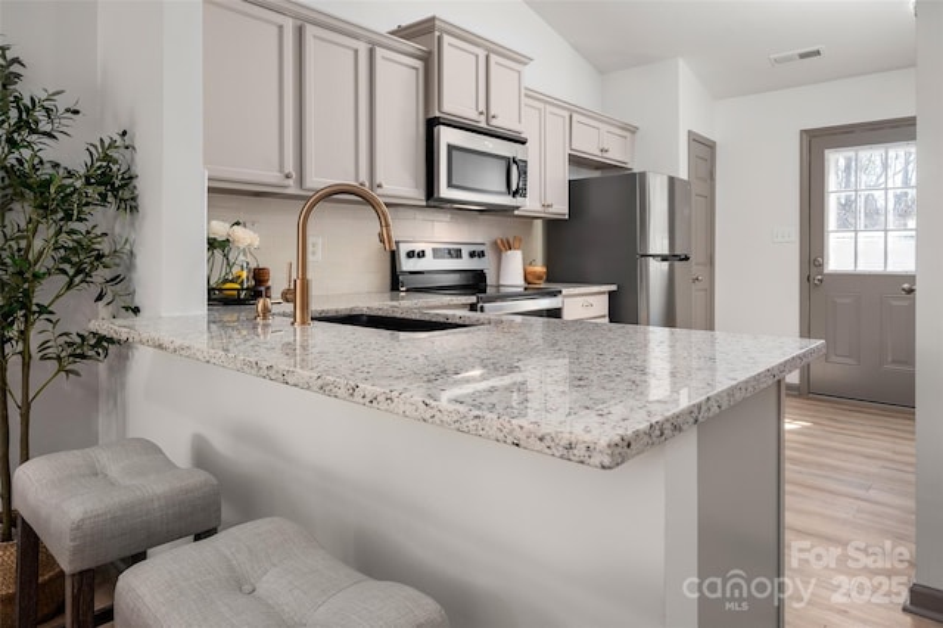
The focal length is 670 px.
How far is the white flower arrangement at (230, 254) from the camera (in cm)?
244.3
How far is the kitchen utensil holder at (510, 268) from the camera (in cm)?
428.5
